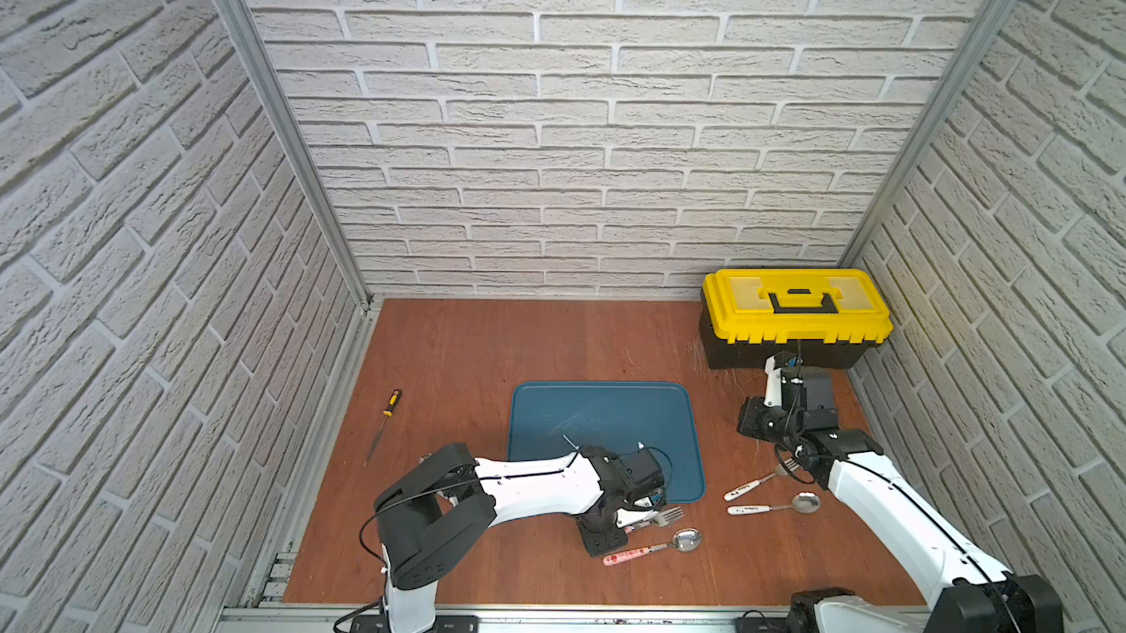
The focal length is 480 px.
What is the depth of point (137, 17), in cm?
60.2
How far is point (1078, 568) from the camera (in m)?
0.64
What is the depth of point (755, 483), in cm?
91.9
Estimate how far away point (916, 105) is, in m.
0.89
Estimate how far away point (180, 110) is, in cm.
67.2
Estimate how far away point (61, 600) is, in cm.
52.7
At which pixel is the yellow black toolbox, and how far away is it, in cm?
(748, 317), 97.2 cm
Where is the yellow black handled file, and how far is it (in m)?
(393, 400), 1.031 m
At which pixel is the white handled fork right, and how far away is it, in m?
(730, 495), 0.902 m
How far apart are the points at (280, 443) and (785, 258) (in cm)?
117.1
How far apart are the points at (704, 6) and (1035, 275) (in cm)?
63.7
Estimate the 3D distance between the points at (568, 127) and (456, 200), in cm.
29.1
